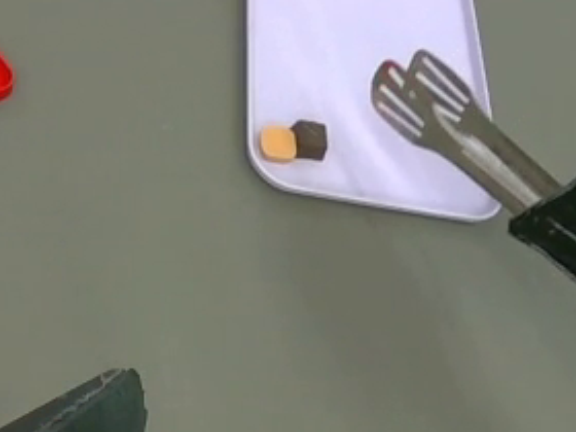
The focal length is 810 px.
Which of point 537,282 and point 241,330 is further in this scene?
point 537,282

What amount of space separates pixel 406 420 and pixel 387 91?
22.5 cm

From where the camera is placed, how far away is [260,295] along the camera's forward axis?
55.8 centimetres

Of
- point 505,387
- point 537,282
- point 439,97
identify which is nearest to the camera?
point 439,97

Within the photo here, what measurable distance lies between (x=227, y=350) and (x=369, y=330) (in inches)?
4.23

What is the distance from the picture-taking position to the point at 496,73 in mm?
754

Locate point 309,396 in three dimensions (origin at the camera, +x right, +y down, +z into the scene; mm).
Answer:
(15, 121, 533)

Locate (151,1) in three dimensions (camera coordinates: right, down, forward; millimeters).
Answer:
(-104, -165, 651)

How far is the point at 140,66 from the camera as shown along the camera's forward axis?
61.7 centimetres

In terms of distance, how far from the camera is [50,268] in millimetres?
518

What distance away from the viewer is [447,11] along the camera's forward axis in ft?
2.508

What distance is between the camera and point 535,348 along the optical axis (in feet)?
2.018

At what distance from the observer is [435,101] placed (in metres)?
0.502

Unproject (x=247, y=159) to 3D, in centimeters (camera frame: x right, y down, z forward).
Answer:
(-2.8, -4.1, 60.9)

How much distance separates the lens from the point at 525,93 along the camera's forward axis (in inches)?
29.68

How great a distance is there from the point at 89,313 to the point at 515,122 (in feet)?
1.387

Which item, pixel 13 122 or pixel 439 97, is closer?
pixel 439 97

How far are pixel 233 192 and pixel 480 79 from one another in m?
0.276

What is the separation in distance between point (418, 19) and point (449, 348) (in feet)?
1.050

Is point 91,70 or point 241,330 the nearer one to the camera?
point 241,330

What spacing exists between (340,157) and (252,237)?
10.9 cm

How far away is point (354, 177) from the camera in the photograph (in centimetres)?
63.2

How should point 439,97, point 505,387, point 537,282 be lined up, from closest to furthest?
point 439,97
point 505,387
point 537,282
